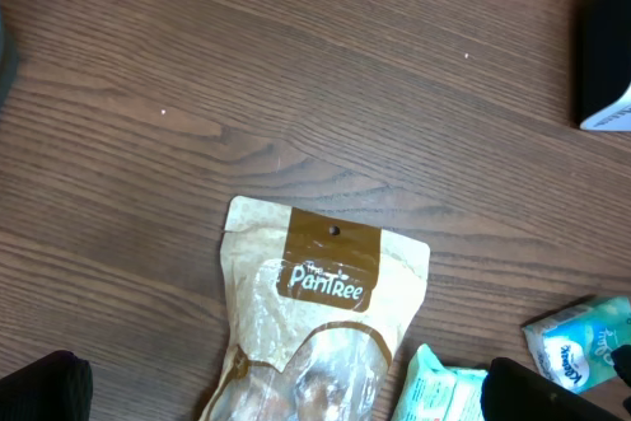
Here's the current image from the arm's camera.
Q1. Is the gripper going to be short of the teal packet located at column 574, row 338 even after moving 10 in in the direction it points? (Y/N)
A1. N

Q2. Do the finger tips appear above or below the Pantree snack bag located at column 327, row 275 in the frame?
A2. In the frame, the finger tips are below the Pantree snack bag located at column 327, row 275.

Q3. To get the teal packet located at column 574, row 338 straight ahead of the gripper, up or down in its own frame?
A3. In the gripper frame, the vertical direction toward the teal packet located at column 574, row 338 is down.

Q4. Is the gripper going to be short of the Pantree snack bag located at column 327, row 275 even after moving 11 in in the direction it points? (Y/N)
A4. N

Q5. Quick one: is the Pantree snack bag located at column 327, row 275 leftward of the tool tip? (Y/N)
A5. N

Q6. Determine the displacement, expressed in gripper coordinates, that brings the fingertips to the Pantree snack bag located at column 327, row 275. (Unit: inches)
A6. You'd move 1.2 in right, 3.2 in down and 6.7 in forward.

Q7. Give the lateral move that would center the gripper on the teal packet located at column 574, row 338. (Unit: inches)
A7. Estimate: 8.4 in right.

